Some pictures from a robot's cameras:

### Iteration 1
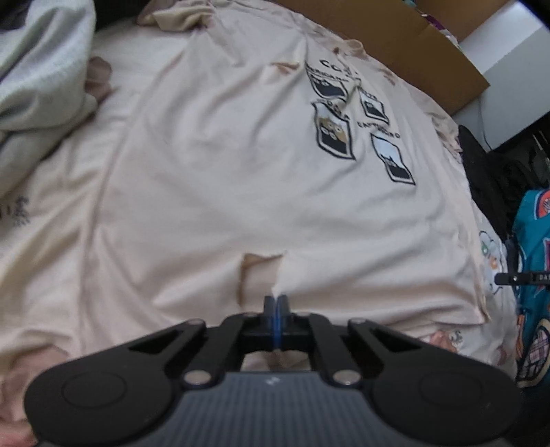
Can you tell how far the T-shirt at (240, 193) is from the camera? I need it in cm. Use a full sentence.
The z-distance from the camera to the T-shirt at (240, 193) is 19.0 cm.

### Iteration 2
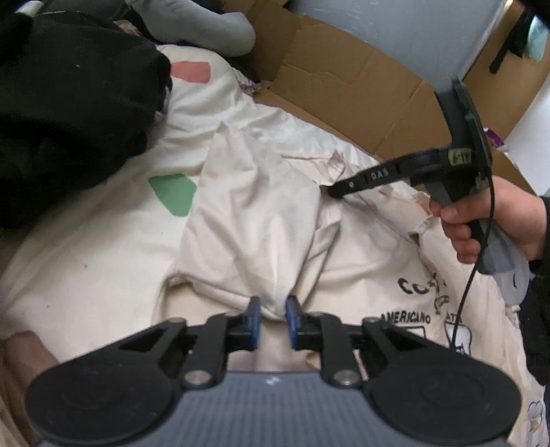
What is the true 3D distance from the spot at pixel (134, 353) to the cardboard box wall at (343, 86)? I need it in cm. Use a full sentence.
distance from the spot at pixel (134, 353) to the cardboard box wall at (343, 86) is roughly 60.5 cm
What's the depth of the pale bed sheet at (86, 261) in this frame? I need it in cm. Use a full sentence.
By my estimate, the pale bed sheet at (86, 261) is 14.7 cm from the camera.

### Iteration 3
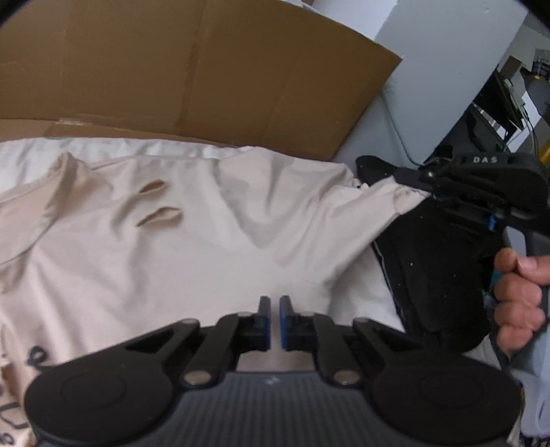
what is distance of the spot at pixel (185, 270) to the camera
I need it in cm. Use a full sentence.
The spot at pixel (185, 270) appears at a camera distance of 18.8 cm.

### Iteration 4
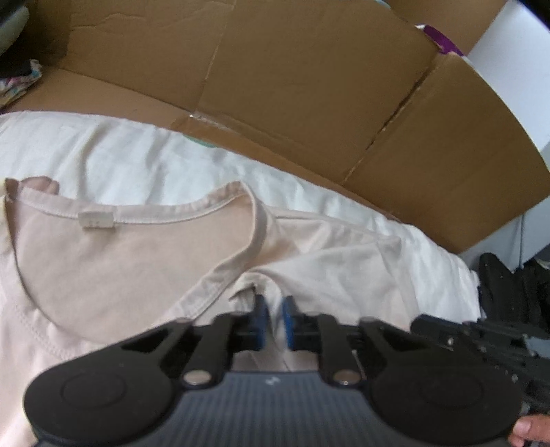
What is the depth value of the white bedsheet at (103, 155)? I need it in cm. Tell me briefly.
The depth of the white bedsheet at (103, 155) is 17.3 cm.
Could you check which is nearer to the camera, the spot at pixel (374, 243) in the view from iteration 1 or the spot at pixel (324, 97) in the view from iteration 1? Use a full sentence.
In the depth comparison of the spot at pixel (374, 243) in the view from iteration 1 and the spot at pixel (324, 97) in the view from iteration 1, the closer one is the spot at pixel (374, 243) in the view from iteration 1.
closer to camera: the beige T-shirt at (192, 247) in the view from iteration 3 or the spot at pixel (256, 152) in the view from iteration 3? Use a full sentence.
Between the beige T-shirt at (192, 247) in the view from iteration 3 and the spot at pixel (256, 152) in the view from iteration 3, the one that comes first in depth is the beige T-shirt at (192, 247) in the view from iteration 3.
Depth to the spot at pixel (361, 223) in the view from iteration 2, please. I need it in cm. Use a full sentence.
The picture puts the spot at pixel (361, 223) in the view from iteration 2 at a depth of 28.7 cm.
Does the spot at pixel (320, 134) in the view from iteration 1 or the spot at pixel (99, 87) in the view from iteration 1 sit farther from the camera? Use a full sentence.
From the camera's viewpoint, the farther of the spot at pixel (320, 134) in the view from iteration 1 and the spot at pixel (99, 87) in the view from iteration 1 is the spot at pixel (320, 134) in the view from iteration 1.
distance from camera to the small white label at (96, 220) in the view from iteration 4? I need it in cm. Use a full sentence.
The camera is separated from the small white label at (96, 220) in the view from iteration 4 by 13.9 cm.
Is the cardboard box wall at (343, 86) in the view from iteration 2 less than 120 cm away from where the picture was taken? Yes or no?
Yes
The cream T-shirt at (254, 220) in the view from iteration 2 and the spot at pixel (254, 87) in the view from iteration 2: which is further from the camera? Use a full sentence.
From the camera's viewpoint, the farther of the cream T-shirt at (254, 220) in the view from iteration 2 and the spot at pixel (254, 87) in the view from iteration 2 is the spot at pixel (254, 87) in the view from iteration 2.
